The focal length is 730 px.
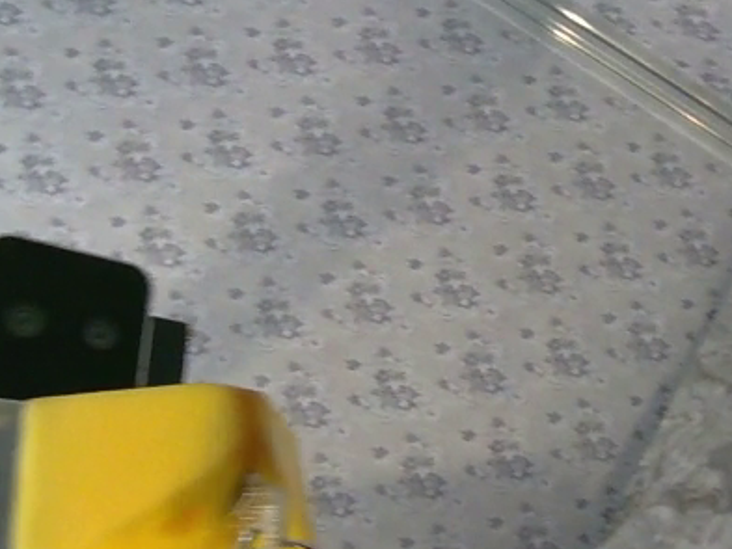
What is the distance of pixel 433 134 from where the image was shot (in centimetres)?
74.2

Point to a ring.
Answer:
[254,544]

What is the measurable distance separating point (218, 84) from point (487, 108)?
26.7 cm

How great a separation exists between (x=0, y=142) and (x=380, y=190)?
356mm

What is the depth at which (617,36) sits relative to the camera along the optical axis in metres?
0.743

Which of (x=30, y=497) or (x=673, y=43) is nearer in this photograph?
(x=30, y=497)

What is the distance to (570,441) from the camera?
0.688 meters

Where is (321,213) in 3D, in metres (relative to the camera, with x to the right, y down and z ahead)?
(-0.042, -0.058, 0.718)

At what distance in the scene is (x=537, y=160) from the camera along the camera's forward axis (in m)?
0.743

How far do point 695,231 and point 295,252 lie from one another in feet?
1.353

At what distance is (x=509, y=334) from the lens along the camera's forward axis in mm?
705

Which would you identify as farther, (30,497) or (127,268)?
(127,268)

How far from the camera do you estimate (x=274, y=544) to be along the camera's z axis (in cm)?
11.2

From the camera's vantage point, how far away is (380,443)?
67.6cm

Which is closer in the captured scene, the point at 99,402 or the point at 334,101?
the point at 99,402

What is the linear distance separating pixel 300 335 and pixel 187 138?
220 mm

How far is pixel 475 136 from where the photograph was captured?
2.442ft

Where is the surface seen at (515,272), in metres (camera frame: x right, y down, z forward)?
(0.149, -0.001, 0.719)
